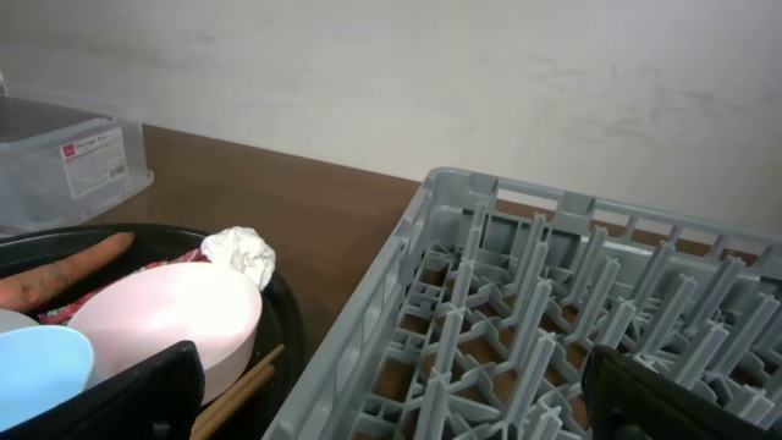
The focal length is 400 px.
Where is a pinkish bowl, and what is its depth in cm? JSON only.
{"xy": [186, 301], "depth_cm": 31.5}
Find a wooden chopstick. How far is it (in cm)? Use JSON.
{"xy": [224, 407], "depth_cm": 25.0}
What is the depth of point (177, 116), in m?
0.737
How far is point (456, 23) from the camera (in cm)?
53.6
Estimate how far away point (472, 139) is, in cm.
59.8
